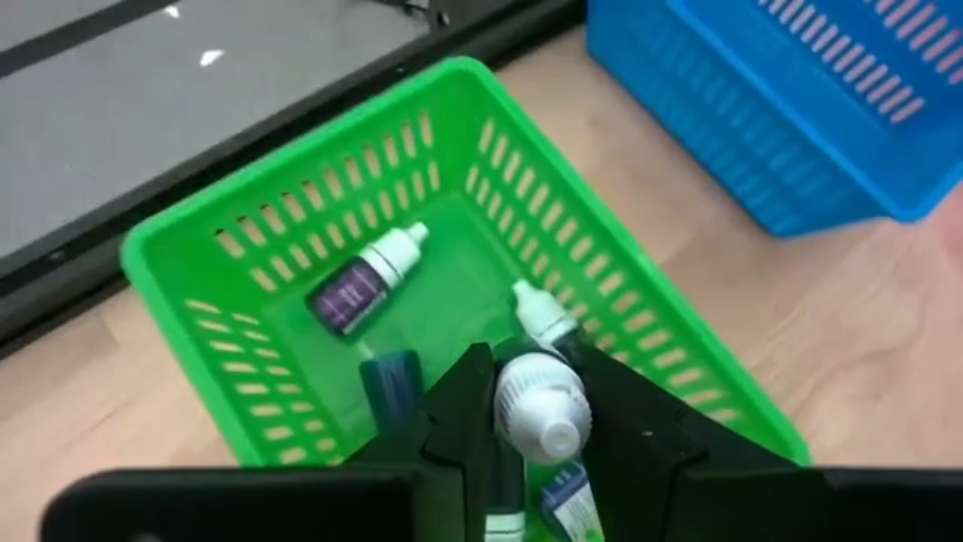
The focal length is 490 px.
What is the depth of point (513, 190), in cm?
16.0
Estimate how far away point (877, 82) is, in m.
0.22
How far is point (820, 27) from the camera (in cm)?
22.4
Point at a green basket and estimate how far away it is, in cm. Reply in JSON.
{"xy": [437, 157], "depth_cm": 17.1}
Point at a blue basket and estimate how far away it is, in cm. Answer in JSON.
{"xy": [804, 89], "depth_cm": 22.9}
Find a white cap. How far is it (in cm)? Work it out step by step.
Pixel: (543, 413)
Edges: (543, 353), (543, 462)
Size in pixels = 462 - 353 = 109 px
Physical size ≈ 1.9 cm
Depth = focal length * physical size / size in pixels = 490 * 1.9 / 109 = 8.5 cm
